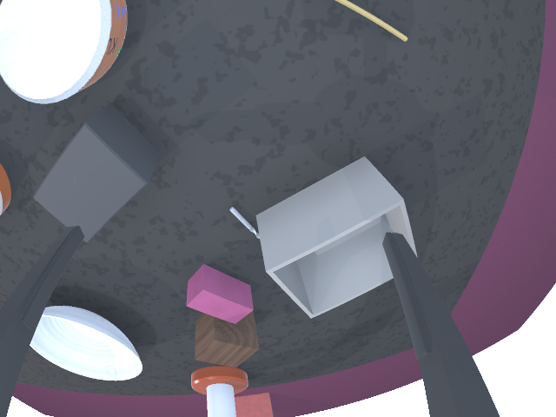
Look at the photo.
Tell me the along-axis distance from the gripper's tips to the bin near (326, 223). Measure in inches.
2.9 in.
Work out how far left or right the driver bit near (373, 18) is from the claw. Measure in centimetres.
7.9 cm right.
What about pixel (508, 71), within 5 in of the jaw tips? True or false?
False.
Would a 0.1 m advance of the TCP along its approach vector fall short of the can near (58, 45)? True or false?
False.
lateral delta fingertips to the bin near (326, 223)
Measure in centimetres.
4.9 cm right.
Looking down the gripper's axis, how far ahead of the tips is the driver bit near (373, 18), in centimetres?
12.8 cm.
